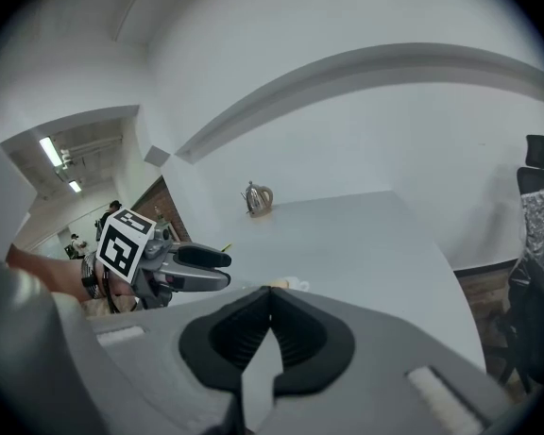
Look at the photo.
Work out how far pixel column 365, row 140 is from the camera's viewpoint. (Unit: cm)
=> The depth is 62.3 cm.
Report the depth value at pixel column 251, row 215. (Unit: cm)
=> It's roughly 94.0 cm from the lens.
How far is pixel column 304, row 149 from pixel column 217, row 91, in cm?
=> Straight line: 66.6 cm.
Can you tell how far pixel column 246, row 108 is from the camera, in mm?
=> I'd say 786 mm.
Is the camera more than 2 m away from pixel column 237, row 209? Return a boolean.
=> False
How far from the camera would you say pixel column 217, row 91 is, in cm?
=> Looks like 68.9 cm.
